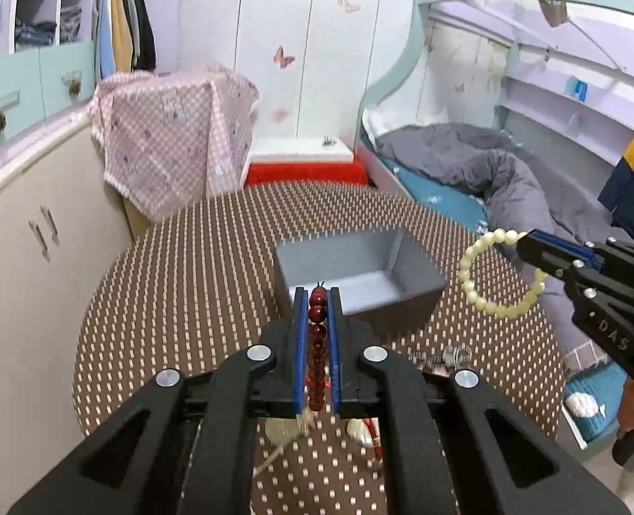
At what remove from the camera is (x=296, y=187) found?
0.499 m

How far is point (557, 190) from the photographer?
99.2 centimetres

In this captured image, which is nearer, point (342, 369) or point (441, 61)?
point (342, 369)

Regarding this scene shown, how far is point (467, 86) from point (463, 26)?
1.448 feet

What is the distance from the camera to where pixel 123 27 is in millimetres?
726

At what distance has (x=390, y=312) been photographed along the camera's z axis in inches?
9.31

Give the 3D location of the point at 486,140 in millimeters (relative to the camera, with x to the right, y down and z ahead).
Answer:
(963, -635, 1371)

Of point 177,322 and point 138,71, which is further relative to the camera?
point 138,71

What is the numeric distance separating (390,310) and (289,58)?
1.609 metres

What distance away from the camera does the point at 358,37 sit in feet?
4.359

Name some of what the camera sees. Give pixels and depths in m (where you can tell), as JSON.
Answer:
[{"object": "grey rectangular box", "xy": [364, 276], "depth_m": 0.337}, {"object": "dark red bead bracelet", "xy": [318, 349]}]

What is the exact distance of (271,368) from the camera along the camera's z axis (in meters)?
0.079

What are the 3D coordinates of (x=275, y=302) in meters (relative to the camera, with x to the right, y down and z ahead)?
(-0.043, 0.047, 0.304)

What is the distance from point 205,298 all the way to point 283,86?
60.44 inches

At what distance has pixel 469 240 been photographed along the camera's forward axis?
1.391ft

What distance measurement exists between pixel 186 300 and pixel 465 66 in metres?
2.114

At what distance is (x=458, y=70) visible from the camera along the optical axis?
151.2cm

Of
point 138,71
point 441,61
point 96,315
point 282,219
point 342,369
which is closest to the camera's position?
point 342,369
